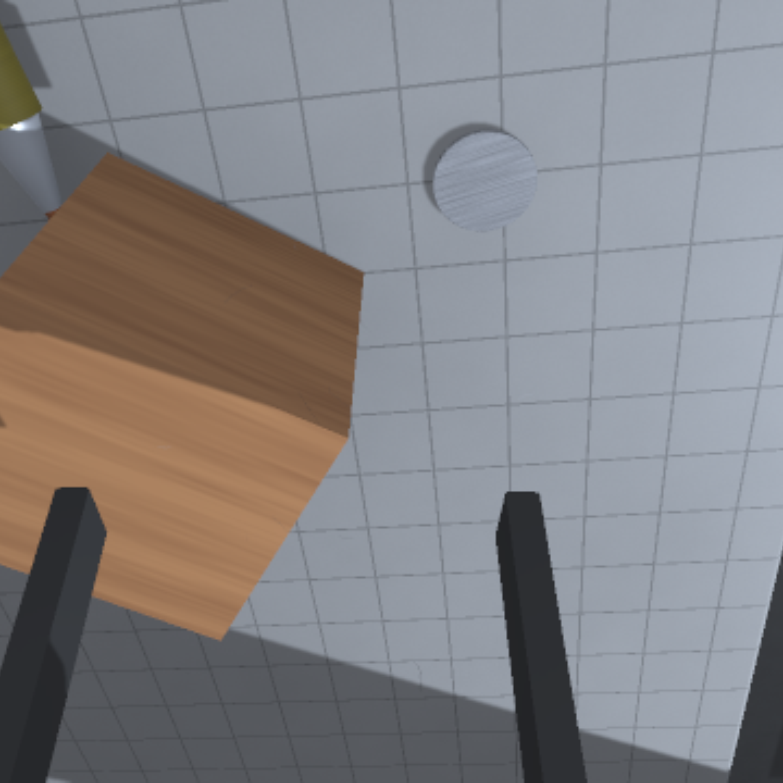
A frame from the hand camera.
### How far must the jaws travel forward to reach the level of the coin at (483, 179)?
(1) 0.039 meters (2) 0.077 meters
2

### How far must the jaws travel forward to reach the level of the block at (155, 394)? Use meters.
0.017 meters.

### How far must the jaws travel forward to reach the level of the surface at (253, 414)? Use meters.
0.016 meters.

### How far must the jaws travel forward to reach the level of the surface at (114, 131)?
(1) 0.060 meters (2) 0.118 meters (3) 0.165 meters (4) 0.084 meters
4

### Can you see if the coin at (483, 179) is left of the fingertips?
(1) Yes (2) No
2

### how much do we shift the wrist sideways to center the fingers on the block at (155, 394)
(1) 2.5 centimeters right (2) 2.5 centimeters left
2

